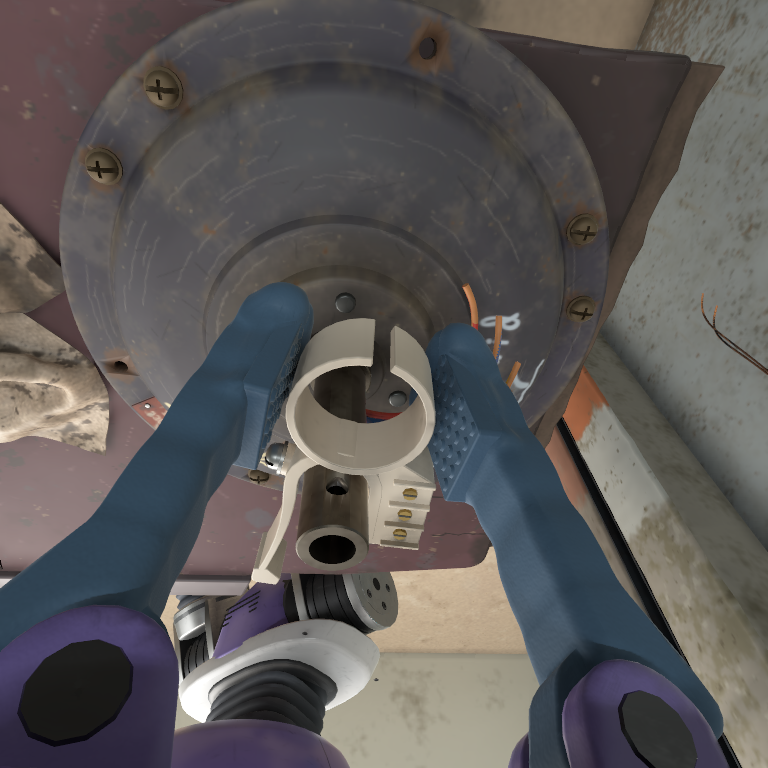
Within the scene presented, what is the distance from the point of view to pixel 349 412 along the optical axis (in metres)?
0.147

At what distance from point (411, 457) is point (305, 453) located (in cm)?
2.5

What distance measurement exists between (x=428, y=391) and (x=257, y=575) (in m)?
0.086

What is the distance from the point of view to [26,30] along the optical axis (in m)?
0.180

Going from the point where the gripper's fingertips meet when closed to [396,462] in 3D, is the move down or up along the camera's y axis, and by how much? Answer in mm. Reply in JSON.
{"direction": "down", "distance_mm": 27}

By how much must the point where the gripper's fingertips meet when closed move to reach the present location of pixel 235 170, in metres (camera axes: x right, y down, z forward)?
(-0.040, -0.056, 0.019)

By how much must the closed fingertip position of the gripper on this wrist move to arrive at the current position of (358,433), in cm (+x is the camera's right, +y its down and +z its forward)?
(-0.1, 2.1, -0.1)

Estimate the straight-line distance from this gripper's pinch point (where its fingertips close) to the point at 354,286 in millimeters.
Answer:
36

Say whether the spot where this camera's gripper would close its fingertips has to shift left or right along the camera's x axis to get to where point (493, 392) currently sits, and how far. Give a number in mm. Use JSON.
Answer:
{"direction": "right", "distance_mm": 30}

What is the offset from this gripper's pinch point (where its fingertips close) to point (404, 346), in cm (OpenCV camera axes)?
(1.0, -0.1, -2.0)

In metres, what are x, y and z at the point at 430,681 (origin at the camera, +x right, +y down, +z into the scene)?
(0.190, 1.213, 2.083)

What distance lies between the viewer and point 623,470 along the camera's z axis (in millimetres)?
648

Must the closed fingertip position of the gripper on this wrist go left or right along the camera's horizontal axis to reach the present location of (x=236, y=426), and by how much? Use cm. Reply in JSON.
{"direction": "left", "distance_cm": 2.2}

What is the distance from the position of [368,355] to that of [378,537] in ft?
0.203

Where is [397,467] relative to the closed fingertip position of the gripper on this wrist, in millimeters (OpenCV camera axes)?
(9, 28, -12)

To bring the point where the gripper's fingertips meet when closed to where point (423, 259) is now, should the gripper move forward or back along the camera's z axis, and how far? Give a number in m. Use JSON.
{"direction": "forward", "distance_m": 0.031}

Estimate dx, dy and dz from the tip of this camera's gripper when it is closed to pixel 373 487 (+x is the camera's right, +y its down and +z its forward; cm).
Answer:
(0.3, 3.5, -0.3)

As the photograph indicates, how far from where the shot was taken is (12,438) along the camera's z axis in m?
0.278

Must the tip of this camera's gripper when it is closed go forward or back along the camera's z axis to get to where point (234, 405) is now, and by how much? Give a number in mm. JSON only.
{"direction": "back", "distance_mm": 43}

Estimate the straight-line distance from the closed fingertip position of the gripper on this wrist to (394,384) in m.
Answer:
0.052
